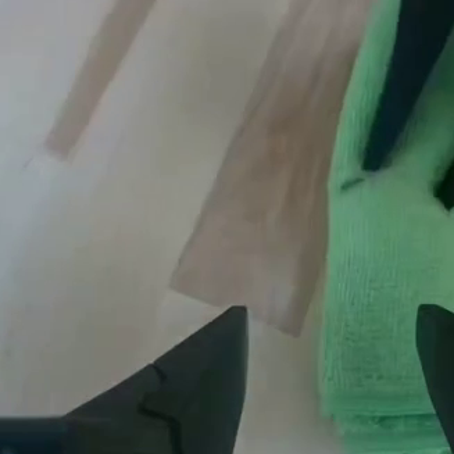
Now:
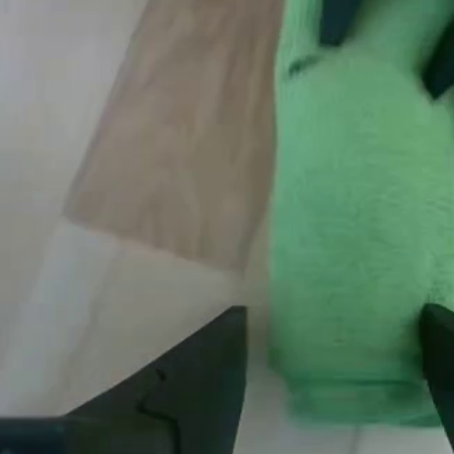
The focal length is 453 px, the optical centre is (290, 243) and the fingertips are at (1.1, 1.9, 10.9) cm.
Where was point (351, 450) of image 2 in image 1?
out of view
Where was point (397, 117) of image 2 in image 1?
[419, 222]
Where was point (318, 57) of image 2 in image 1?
[362, 178]
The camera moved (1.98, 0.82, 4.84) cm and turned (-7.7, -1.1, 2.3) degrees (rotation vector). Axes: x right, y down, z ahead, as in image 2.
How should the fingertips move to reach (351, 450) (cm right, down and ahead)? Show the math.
In image 1: out of view, so can't triangulate
Estimated depth ≈ 12.0 cm
Right of the camera = (x − centre x) × depth ÷ focal length = (351 − 290) × 12.0 ÷ 453 = 1.6 cm
Down from the camera = (y − centre y) × depth ÷ focal length = (450 − 243) × 12.0 ÷ 453 = 5.5 cm
Offset = (right, down, depth) − fingertips = (1.6, 5.5, 12.0) − (1.1, 1.9, 10.9) = (0.5, 3.6, 1.1) cm
Between the fingers? no
